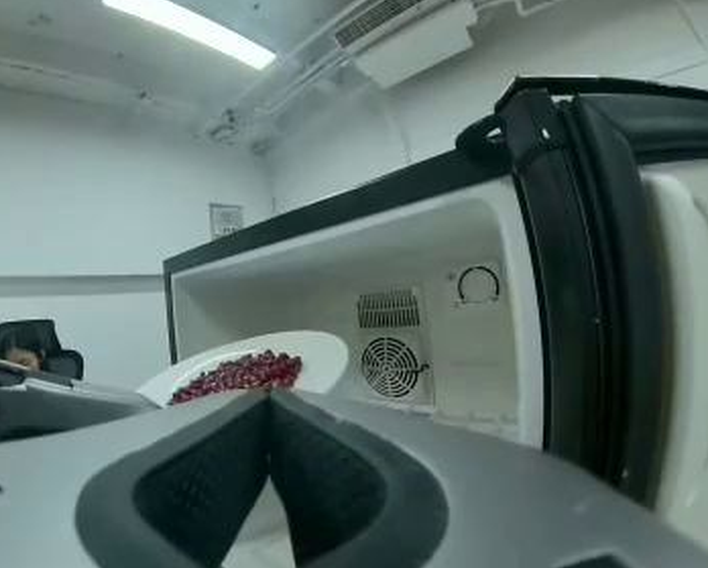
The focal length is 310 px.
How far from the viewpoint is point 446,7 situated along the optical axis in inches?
62.29

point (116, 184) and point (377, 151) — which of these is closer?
point (116, 184)

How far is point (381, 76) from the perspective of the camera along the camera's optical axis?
7.227ft

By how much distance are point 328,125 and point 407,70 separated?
101.2 cm

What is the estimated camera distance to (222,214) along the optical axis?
9.348 ft

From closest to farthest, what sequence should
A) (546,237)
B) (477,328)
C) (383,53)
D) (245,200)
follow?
(546,237), (477,328), (383,53), (245,200)

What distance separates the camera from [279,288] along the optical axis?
1.537 feet

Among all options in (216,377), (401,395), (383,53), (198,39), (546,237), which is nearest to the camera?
(546,237)

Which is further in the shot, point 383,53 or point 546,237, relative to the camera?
point 383,53

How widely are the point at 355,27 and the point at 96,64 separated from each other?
6.591ft

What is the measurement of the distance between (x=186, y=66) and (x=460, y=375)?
9.742ft

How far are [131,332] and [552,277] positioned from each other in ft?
8.778

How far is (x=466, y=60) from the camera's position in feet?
6.977

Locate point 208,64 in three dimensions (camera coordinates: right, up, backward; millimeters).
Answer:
(-1183, 1920, -2044)

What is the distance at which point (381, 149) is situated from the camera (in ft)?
8.664

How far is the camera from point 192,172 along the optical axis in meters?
2.580

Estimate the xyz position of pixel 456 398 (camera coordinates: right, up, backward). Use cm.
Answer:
(12.0, -13.0, -35.5)

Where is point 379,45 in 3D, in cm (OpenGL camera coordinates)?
(26.8, 166.3, -184.3)

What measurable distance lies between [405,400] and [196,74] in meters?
3.021

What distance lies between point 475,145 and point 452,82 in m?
2.711

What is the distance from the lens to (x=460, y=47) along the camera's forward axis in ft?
6.570

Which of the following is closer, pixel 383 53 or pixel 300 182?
pixel 383 53

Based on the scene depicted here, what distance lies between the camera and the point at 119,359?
1932mm
